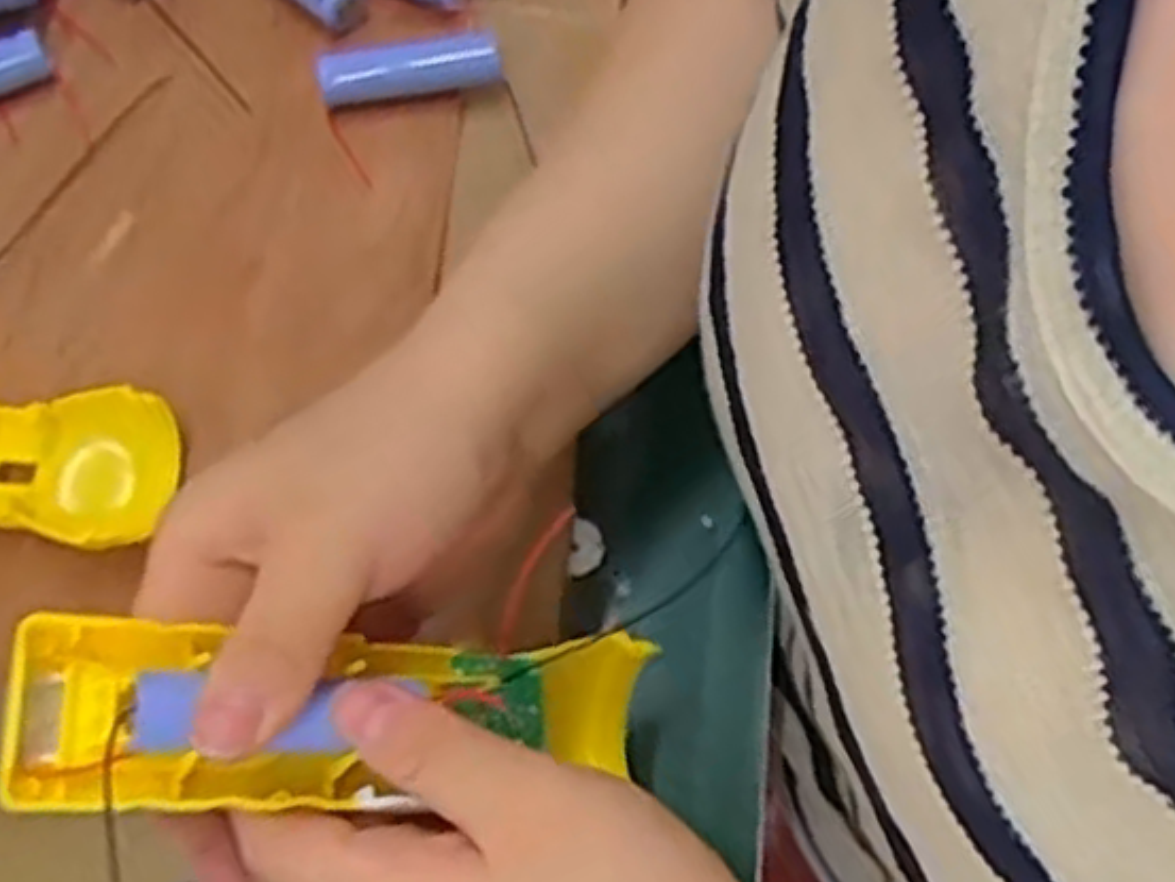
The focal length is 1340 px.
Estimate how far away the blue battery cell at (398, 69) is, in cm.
49.2
